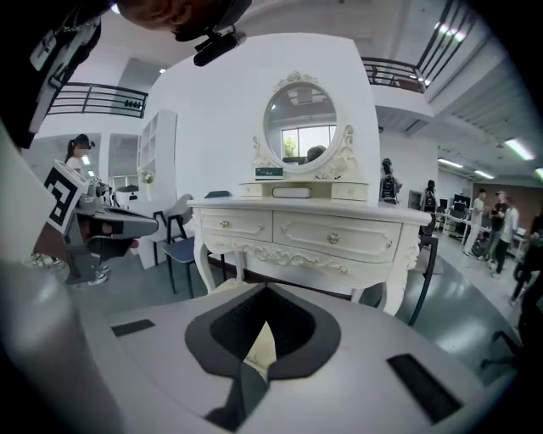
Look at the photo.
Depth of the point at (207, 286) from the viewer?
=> 72.8 cm.
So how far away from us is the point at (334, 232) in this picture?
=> 34.2 cm.
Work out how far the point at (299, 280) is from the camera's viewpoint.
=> 91.0 cm.
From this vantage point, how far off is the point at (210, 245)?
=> 58.5 cm.
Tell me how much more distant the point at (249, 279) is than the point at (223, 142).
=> 19.5 cm.
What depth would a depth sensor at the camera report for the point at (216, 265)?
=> 129.9 cm.
